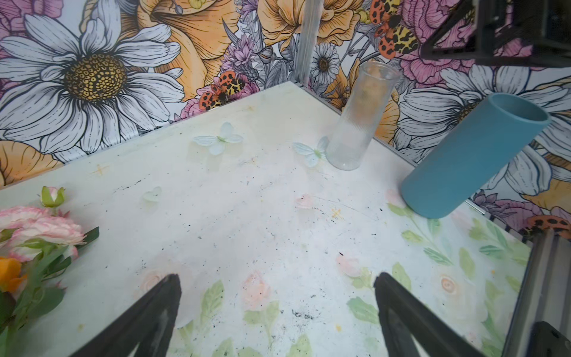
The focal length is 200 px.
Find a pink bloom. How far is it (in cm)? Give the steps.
Pixel: (256, 293)
Edges: (243, 290), (271, 290)
Size in pixels = 271 − 243 = 28 px
Physical size ≈ 4.2 cm
Depth = focal length × physical size ÷ size in pixels = 200 × 4.2 ÷ 28 = 30.0 cm
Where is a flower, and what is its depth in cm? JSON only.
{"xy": [60, 110], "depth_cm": 38.5}
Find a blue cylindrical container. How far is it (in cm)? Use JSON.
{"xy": [506, 120], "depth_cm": 26.6}
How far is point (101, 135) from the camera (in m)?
0.454
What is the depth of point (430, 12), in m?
0.418
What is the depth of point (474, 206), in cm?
44.9
